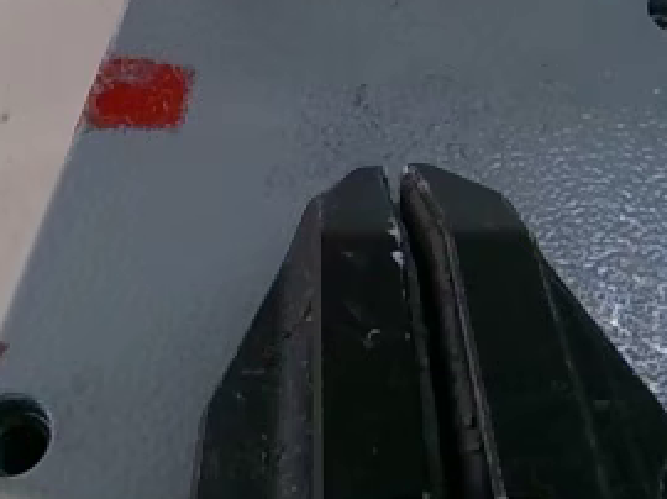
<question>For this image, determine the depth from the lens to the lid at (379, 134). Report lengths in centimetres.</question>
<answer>10.5 centimetres</answer>
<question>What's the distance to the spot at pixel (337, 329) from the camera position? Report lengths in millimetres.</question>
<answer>72 millimetres</answer>
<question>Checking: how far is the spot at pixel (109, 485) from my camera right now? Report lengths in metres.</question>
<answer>0.088 metres</answer>
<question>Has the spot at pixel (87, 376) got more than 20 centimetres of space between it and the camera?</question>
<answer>no</answer>
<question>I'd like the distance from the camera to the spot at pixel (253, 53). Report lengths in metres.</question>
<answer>0.108 metres</answer>
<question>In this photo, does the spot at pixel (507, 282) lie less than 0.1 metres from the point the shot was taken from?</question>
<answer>yes</answer>
